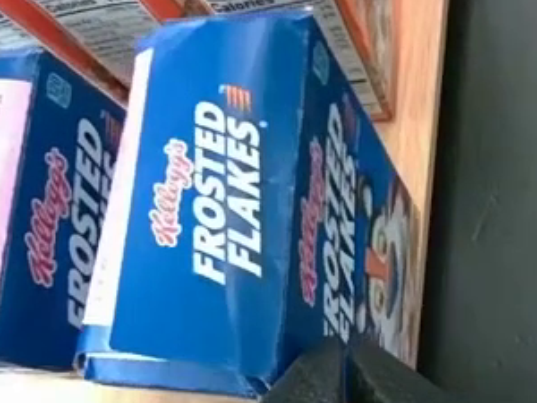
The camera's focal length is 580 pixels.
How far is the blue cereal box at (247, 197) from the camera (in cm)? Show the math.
True size ≈ 6.8 cm
Edges: (243, 395), (251, 15)
Size in the image = √((251 - 243)² + (395 - 15)²) = 380 px
Distance from the camera = focal length · true size / size in the image = 580 · 6.8 / 380 = 10.4 cm
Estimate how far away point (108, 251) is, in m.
0.105
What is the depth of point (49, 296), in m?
0.133
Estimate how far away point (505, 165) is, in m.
0.254
